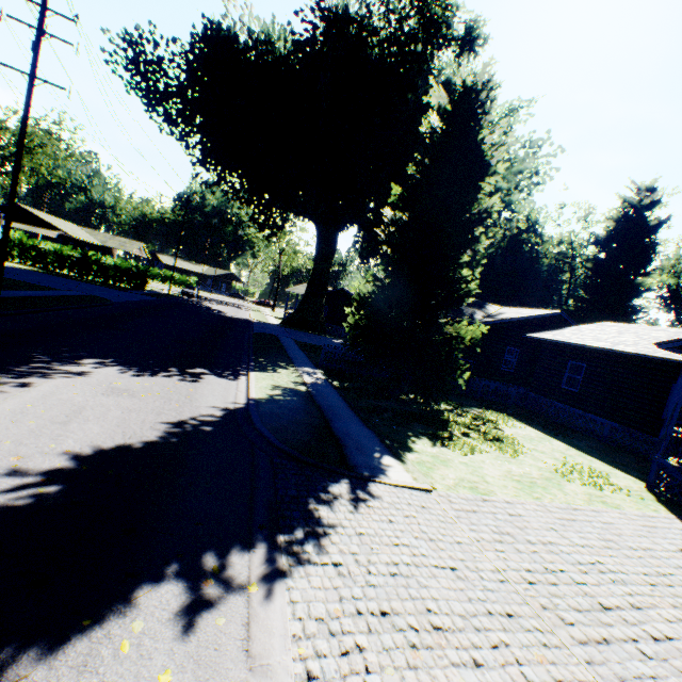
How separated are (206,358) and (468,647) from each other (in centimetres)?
1232

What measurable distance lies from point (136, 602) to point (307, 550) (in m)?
1.88

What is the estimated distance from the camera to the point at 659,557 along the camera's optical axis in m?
6.44

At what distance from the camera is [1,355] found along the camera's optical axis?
8422 mm

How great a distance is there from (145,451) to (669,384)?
19752 mm

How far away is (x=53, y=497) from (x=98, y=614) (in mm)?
1917

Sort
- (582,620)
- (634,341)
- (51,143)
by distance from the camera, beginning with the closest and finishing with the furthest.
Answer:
1. (582,620)
2. (634,341)
3. (51,143)

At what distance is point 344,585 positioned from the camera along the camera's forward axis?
12.7 feet

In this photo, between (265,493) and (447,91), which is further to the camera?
(447,91)

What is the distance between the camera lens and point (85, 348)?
1074 cm

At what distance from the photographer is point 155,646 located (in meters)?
2.79

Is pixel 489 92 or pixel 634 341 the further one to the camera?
pixel 634 341

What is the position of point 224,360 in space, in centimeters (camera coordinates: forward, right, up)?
(1399, -479, -81)

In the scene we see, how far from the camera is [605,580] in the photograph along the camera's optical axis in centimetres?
530

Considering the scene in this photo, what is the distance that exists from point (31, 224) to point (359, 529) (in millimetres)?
60852

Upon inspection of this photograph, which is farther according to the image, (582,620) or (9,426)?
(9,426)

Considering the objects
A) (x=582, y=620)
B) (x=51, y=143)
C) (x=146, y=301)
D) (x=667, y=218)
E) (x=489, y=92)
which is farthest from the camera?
(x=51, y=143)

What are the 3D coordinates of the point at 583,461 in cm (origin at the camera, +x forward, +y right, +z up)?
(1211, 861, -430)

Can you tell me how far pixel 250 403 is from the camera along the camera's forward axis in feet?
30.0

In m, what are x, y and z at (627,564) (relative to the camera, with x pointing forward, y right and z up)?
(5.92, 4.97, -3.88)

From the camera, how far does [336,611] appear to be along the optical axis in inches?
138

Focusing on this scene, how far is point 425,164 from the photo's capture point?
1344 centimetres

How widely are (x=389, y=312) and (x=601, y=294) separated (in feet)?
125
